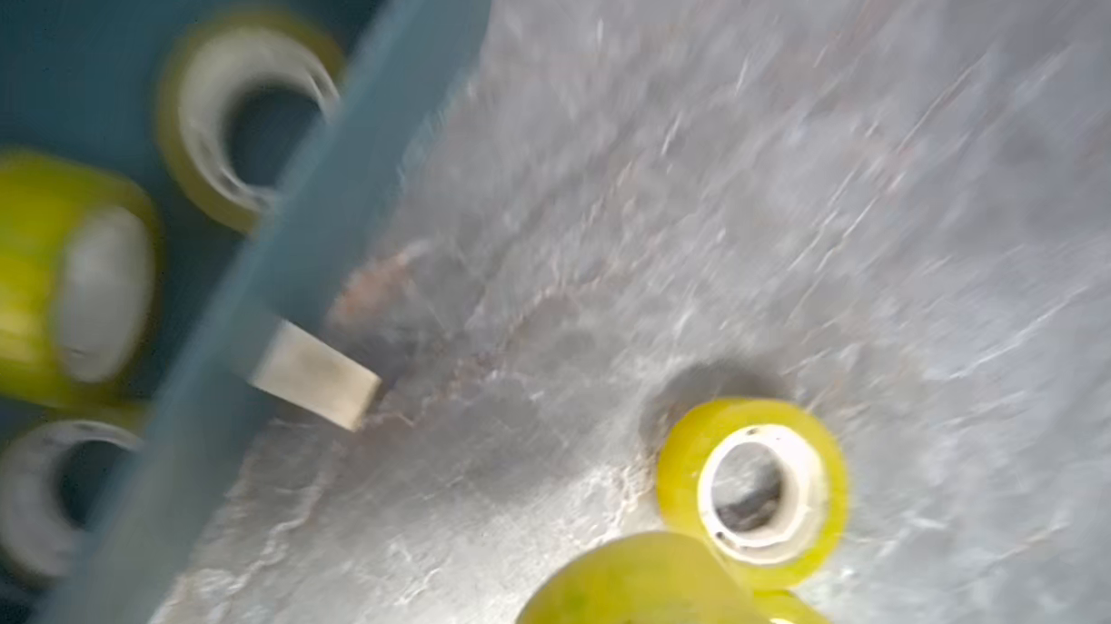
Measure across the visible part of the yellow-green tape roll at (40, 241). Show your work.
Physical size ~ 4.5 cm
Opposite edges: (4, 395), (69, 162)
Size in the image = sqrt((69 - 4)**2 + (395 - 162)**2) = 242 px
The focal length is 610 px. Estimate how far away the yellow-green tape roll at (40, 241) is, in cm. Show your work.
Depth = focal length * physical size / size in the image = 610 * 4.5 / 242 = 11.3 cm
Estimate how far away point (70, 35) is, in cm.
14.9
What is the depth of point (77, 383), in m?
0.124
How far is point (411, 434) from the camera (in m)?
0.169
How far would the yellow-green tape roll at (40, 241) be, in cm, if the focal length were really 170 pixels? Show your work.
Depth = focal length * physical size / size in the image = 170 * 4.5 / 242 = 3.2 cm
